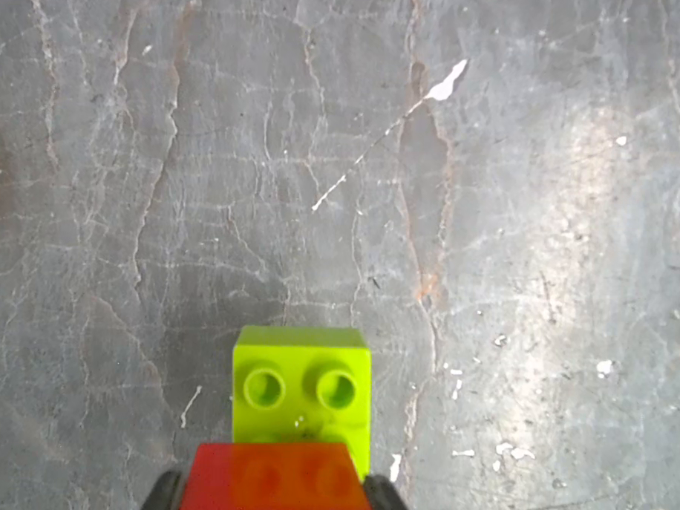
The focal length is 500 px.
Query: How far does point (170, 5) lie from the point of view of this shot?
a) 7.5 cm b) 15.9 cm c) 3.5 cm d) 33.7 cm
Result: b)
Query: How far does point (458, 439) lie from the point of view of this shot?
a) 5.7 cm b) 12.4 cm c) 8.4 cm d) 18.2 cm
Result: d)
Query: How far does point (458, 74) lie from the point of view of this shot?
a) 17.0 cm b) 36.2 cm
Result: a)
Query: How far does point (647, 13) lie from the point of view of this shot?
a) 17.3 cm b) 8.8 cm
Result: a)
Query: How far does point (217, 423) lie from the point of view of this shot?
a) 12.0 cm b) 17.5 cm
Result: b)
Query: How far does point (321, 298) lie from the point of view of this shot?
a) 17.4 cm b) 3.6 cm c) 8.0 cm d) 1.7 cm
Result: a)
